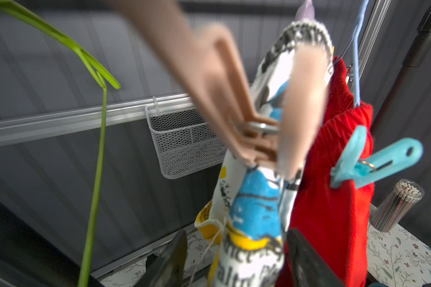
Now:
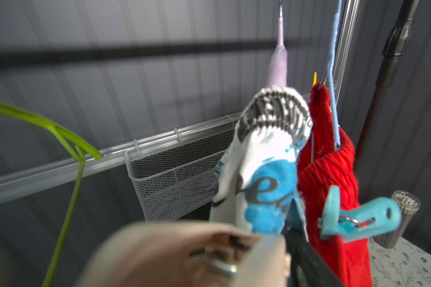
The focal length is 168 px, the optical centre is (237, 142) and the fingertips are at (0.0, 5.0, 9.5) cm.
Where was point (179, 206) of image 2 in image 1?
[192, 164]
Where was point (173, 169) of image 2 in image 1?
[189, 127]
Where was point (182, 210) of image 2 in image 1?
[194, 167]
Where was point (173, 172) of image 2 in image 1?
[189, 129]
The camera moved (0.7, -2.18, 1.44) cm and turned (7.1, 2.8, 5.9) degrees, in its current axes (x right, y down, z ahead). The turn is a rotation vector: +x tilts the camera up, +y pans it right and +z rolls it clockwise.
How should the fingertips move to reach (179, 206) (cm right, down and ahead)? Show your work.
Same point in image 1: (192, 164)
Lens distortion: small, but non-square pixels can throw off triangulation
Depth by eye: about 32.9 cm
Right of the camera: about -11.3 cm
Down from the camera: about 11.8 cm
From the fingertips = (right, down, depth) - fingertips = (-11.3, 11.8, 32.9) - (0.0, 5.0, 9.5) = (-11.3, 6.8, 23.4) cm
Would closing now pinch that exact spot? no
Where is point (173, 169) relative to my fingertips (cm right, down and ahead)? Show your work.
Same point in image 1: (189, 127)
Lens distortion: small, but non-square pixels can throw off triangulation
Depth by eye: about 28.9 cm
Right of the camera: about -11.0 cm
Down from the camera: about 4.4 cm
From the fingertips = (right, down, depth) - fingertips = (-11.0, 4.4, 28.9) - (0.0, 5.0, 9.5) = (-11.0, -0.6, 19.4) cm
Would closing now pinch that exact spot? no
